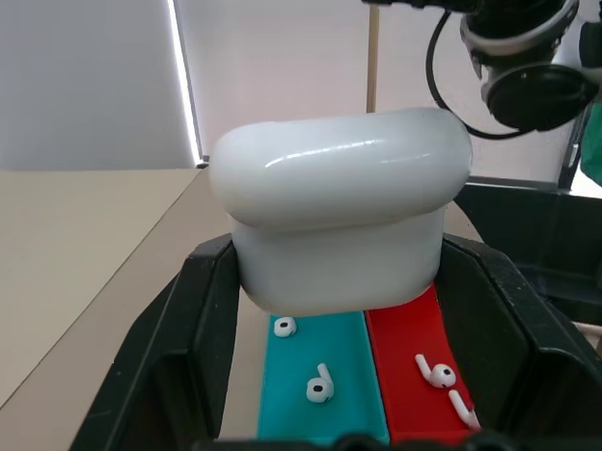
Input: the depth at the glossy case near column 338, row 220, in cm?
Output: Looks like 7.7cm.
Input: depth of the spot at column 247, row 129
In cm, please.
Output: Estimated at 7.9cm.
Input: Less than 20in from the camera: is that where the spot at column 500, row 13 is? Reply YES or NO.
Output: YES
